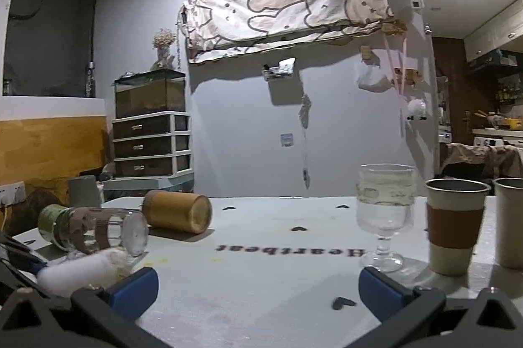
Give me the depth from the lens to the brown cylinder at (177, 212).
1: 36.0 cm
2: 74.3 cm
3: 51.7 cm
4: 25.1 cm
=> 3: 51.7 cm
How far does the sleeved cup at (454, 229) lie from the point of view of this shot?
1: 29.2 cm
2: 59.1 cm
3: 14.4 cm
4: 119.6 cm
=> 1: 29.2 cm
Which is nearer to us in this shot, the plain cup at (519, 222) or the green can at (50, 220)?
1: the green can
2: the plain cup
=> 2: the plain cup
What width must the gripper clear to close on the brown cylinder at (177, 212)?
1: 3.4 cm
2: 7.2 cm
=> 2: 7.2 cm
